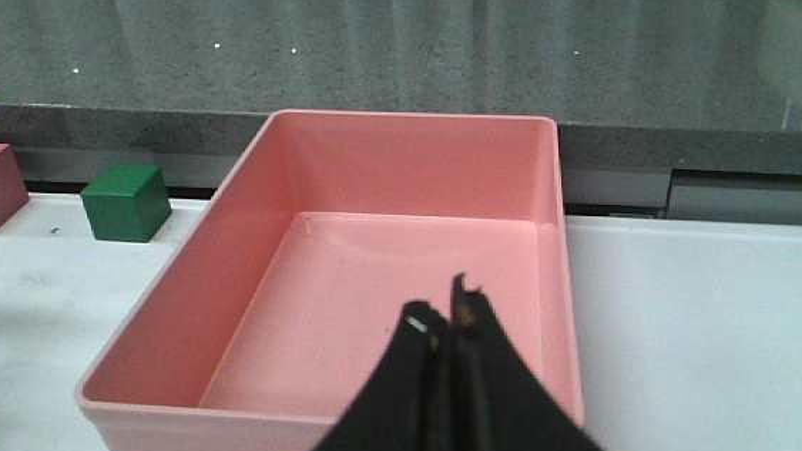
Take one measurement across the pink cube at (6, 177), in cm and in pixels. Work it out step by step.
Real span: about 6.9 cm
Endpoints: (6, 144), (6, 219)
Span in the image = 219 - 144 = 75 px
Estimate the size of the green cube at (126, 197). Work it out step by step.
Real span: about 6.6 cm
Endpoints: (126, 165), (126, 241)
Span in the image = 241 - 165 = 76 px
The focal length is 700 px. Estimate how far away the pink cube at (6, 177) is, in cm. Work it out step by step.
Distance from the camera = focal length * real span / span in the image = 700 * 6.9 / 75 = 64.4 cm
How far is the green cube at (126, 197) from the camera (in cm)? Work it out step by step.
Distance from the camera = focal length * real span / span in the image = 700 * 6.6 / 76 = 60.8 cm
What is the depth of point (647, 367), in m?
0.477
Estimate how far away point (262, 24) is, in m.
0.811
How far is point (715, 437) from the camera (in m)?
0.429
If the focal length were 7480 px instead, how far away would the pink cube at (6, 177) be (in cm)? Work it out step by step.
Distance from the camera = focal length * real span / span in the image = 7480 * 6.9 / 75 = 688.2 cm
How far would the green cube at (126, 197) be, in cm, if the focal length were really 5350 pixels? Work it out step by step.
Distance from the camera = focal length * real span / span in the image = 5350 * 6.6 / 76 = 464.6 cm
